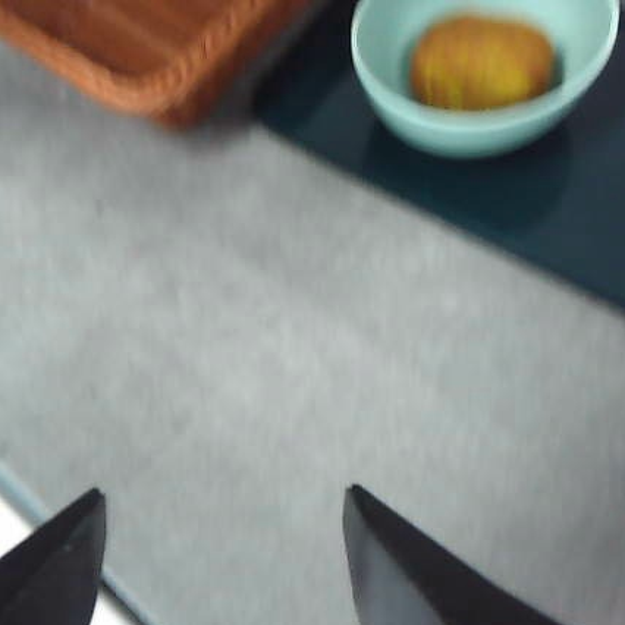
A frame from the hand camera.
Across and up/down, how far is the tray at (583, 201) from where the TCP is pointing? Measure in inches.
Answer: Adjust 7.0 inches right and 0.8 inches up.
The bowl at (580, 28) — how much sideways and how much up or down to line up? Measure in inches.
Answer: Move the gripper 6.9 inches right and 4.0 inches up.
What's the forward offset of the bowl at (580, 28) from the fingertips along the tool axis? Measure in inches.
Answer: About 10.1 inches.
